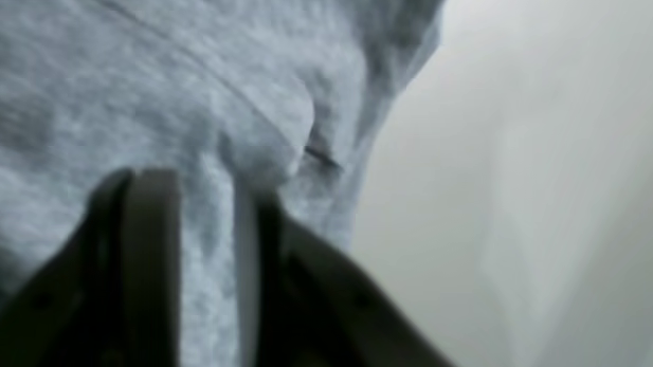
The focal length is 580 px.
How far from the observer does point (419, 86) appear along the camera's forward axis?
0.27 meters

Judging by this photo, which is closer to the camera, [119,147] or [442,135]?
[119,147]

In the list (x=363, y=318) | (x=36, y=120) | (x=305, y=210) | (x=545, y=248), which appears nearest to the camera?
(x=363, y=318)

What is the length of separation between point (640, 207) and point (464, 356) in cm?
15.2

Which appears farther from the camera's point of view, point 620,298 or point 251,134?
point 620,298

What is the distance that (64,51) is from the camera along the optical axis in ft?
0.53

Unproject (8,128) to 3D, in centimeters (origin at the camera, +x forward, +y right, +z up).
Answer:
(15.4, -9.0, 1.6)

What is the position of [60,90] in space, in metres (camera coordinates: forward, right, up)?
(0.162, -0.077, 0.028)

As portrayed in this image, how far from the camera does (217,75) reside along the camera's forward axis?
196 millimetres

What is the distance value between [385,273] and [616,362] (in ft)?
0.69

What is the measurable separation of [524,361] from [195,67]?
10.05 inches

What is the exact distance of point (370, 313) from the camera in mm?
82

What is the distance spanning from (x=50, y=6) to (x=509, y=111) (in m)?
0.22

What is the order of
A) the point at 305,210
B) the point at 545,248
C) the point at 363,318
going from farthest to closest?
1. the point at 545,248
2. the point at 305,210
3. the point at 363,318

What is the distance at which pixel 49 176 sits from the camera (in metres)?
0.16

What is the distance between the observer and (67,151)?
167 millimetres

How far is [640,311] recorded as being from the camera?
0.40 metres

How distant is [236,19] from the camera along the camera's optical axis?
207mm

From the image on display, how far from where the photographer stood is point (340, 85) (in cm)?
24.2

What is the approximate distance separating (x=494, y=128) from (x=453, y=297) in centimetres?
8.3

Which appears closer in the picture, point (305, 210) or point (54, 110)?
point (54, 110)

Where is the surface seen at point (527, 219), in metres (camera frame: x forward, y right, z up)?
(0.327, 0.100, -0.020)

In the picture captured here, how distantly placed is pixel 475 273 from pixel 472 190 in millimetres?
43
